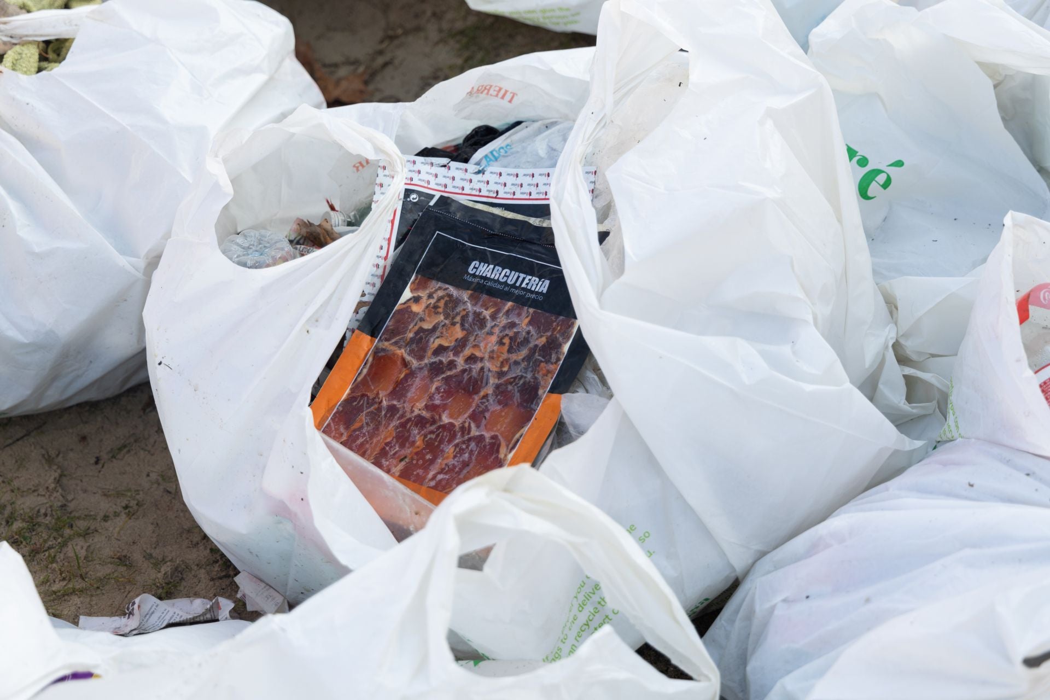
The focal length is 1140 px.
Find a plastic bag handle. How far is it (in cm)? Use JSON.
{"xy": [567, 530], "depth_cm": 68.8}
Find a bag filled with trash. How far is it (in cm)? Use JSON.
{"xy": [320, 314], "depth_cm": 81.6}
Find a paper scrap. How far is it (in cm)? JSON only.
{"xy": [158, 615], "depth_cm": 89.5}
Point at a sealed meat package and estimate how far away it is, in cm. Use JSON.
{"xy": [458, 353], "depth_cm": 86.3}
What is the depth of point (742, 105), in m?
0.799
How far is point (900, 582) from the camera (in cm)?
70.4
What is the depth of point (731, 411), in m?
0.749
